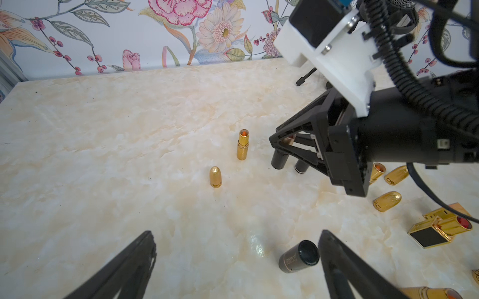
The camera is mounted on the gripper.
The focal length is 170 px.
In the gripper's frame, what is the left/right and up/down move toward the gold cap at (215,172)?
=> left 32 millimetres, down 57 millimetres
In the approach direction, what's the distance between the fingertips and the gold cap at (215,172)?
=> around 141 millimetres
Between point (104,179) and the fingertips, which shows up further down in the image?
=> the fingertips
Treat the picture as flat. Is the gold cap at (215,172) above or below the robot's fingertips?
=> above
